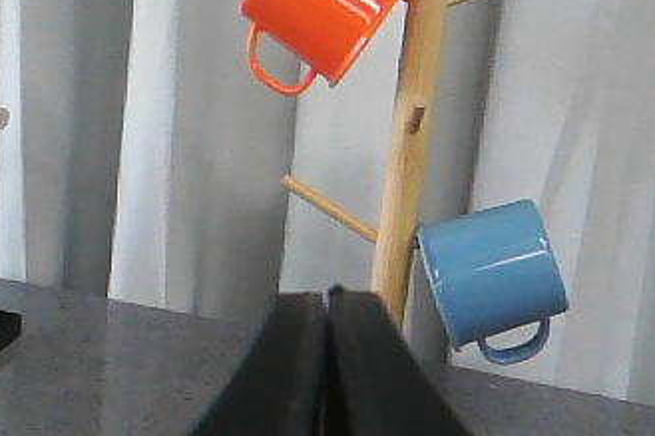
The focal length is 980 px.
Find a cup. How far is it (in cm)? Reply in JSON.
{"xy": [494, 277], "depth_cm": 52.9}
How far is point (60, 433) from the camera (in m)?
0.579
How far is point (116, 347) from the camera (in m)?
0.691
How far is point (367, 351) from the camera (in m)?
0.096
